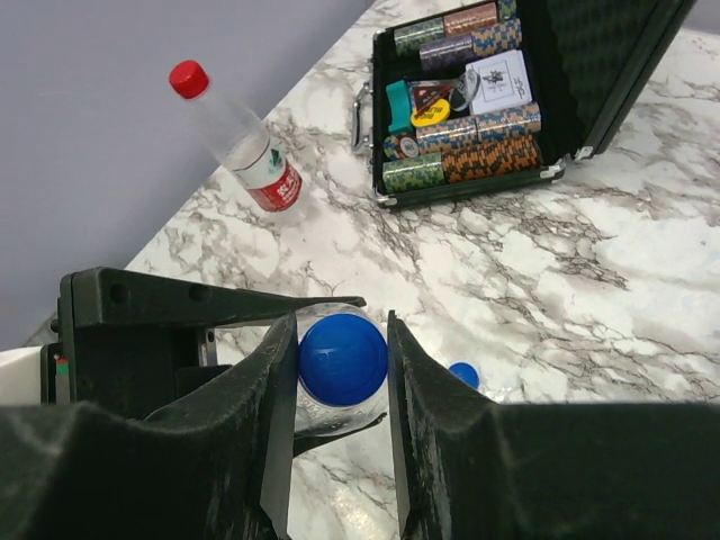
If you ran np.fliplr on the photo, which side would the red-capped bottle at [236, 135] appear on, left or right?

right

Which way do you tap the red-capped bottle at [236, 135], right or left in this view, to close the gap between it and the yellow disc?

right

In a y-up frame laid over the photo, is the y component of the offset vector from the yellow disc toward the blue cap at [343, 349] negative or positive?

negative

